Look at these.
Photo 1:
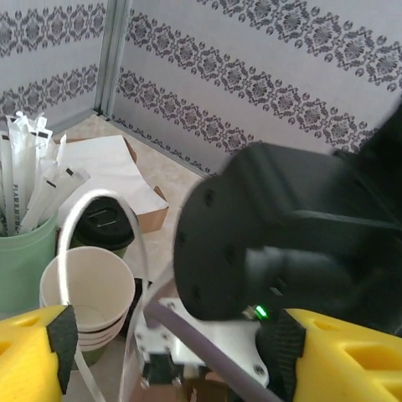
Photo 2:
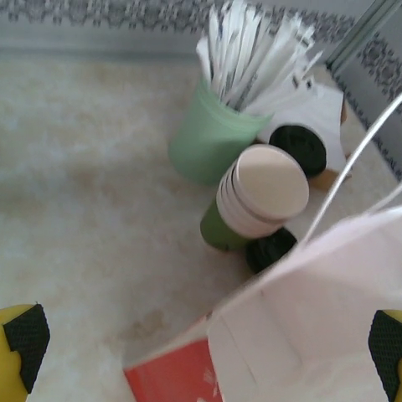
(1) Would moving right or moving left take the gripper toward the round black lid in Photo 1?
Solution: left
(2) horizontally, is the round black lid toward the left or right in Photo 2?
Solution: right
